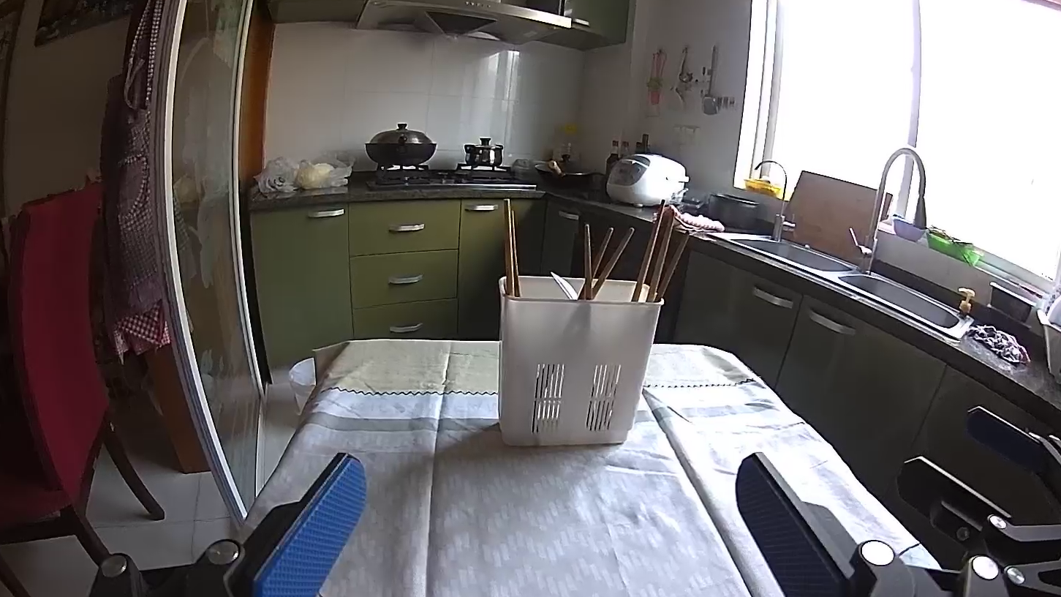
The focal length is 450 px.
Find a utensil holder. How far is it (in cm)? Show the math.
Position in the image: (572, 358)
Opposite edges: (499, 361), (647, 361)
Size in the image = 647 - 499 = 148 px
Actual size ≈ 13.7 cm
Distance from the camera = focal length × actual size / size in the image = 450 × 13.7 / 148 = 41.7 cm
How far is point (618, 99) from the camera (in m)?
2.118
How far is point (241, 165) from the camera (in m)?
1.377
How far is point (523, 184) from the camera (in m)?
2.002
